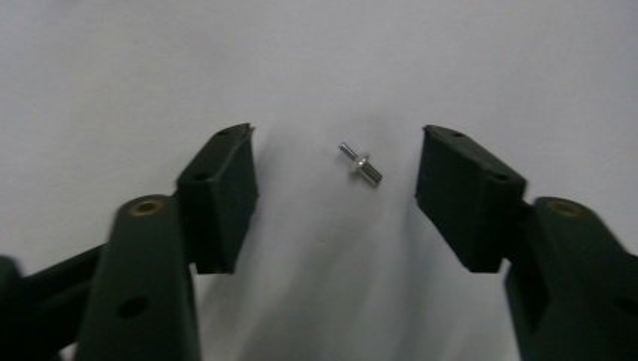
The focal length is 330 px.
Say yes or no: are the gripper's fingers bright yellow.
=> No, they're dark.
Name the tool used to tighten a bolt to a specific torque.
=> A torque wrench
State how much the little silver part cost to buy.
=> The photo can't show what it cost, so I can't tell.
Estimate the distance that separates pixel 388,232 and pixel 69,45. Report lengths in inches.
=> Roughly 5.1 inches
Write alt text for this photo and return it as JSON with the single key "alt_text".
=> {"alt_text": "A small silver metal part lies on a white surface between two dark gripper fingers."}
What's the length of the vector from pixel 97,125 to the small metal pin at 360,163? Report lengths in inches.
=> Roughly 3.6 inches
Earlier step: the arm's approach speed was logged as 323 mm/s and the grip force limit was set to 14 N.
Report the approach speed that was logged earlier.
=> The logged approach speed was 323 mm/s.
